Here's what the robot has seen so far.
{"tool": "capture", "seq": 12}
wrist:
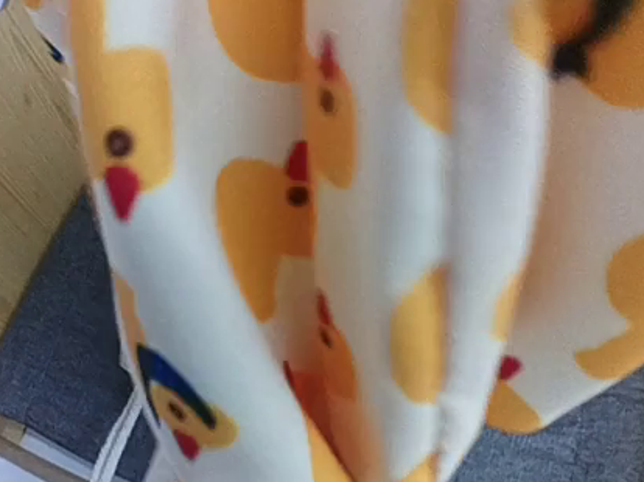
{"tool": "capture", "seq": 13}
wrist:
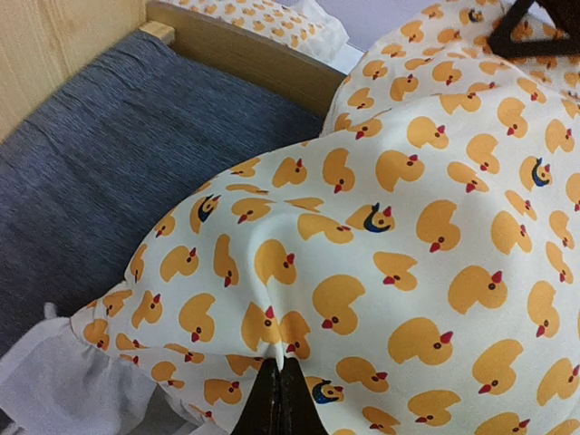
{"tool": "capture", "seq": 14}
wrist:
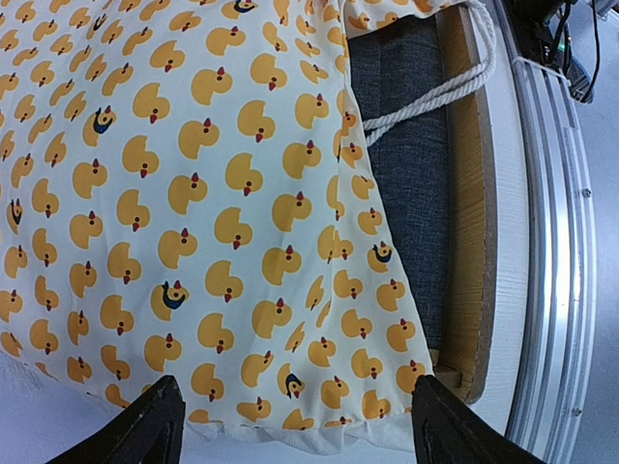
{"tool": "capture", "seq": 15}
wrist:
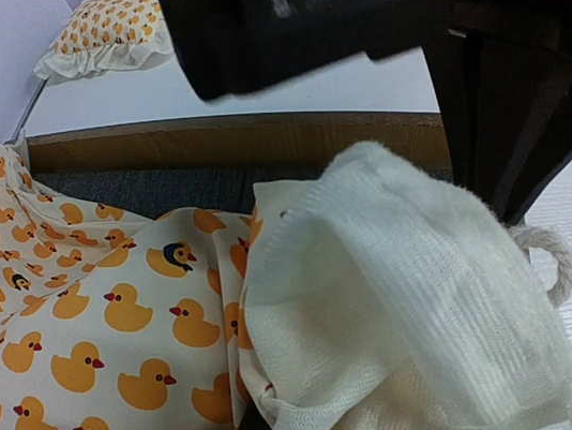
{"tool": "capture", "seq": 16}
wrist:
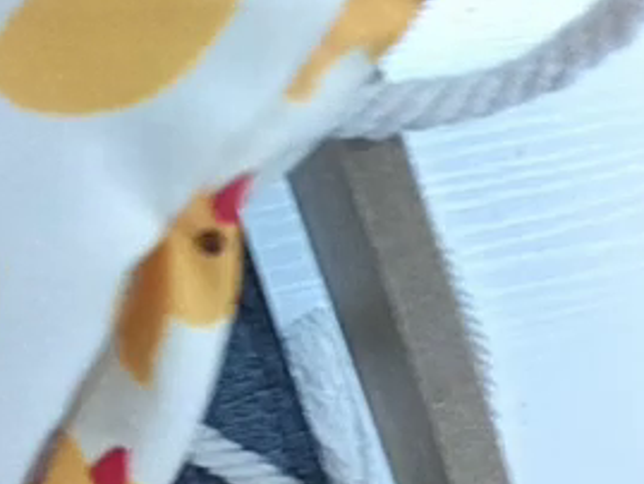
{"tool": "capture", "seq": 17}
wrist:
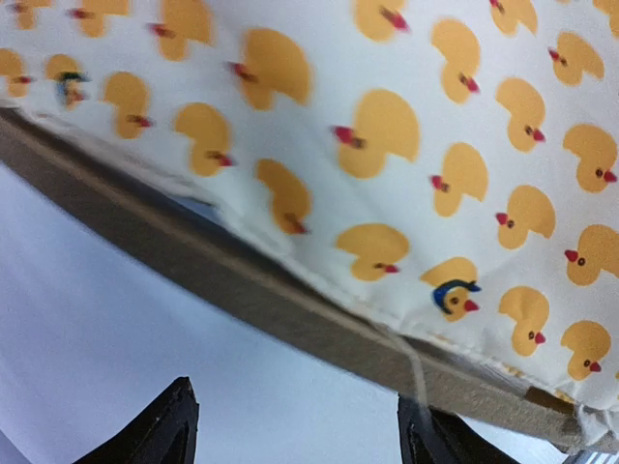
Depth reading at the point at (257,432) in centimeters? 17.4 cm.
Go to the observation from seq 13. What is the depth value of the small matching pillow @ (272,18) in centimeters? 32.5 cm.
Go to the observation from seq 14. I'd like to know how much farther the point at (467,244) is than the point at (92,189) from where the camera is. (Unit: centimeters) 5.0 cm.
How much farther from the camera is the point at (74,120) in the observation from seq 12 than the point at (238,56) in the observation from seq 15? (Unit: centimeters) 36.1 cm.
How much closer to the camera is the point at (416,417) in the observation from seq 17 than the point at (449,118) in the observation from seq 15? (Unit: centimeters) 3.0 cm.
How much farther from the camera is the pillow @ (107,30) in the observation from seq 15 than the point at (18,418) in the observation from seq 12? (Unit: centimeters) 8.1 cm.
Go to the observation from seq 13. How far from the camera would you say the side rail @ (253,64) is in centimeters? 24.0 cm.
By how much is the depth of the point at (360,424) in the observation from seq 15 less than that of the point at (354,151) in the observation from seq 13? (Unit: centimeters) 4.1 cm.
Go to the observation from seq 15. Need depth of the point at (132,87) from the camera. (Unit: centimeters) 40.2 cm.
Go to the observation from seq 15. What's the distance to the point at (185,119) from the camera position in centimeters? 20.3 cm.
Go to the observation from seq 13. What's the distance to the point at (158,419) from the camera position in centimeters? 12.3 cm.
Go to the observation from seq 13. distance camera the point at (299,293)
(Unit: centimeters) 9.4 cm.
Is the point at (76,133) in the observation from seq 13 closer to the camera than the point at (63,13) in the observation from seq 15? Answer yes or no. Yes.
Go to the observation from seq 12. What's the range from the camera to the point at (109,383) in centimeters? 34.0 cm.
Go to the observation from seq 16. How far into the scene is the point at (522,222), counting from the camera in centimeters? 22.6 cm.
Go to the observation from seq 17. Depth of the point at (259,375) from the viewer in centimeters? 17.5 cm.
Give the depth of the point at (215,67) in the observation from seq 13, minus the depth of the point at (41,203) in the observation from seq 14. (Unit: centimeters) 12.9 cm.
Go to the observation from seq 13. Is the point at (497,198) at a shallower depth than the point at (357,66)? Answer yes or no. Yes.
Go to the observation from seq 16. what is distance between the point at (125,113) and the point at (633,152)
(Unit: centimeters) 20.2 cm.
